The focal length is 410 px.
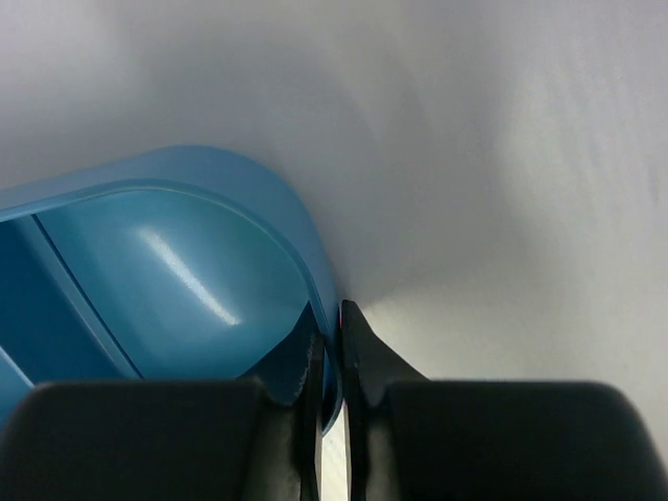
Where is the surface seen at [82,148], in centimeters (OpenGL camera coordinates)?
(-9.0, 3.7, -14.2)

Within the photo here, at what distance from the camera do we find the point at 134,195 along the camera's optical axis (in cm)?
13.8

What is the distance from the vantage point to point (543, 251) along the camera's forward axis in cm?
12.8

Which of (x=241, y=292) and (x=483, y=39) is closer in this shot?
(x=483, y=39)

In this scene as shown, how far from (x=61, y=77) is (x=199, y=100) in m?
0.05

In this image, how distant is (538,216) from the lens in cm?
12.3

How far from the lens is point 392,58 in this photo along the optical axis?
110 millimetres

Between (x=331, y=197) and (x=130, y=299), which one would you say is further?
(x=130, y=299)

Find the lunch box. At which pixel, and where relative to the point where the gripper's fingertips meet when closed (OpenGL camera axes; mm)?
(177, 261), offset (-56, 17, 3)

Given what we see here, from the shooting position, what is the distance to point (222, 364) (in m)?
0.16

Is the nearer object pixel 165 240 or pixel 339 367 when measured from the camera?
pixel 339 367

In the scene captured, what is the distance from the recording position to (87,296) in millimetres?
157

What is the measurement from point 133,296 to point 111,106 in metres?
0.07

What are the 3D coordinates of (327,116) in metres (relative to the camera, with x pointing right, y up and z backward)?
(-0.003, 0.041, -0.121)

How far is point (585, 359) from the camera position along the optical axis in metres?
0.14

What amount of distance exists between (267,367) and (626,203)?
0.11 meters

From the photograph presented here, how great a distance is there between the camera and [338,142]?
4.88 inches

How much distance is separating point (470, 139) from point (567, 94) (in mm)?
26
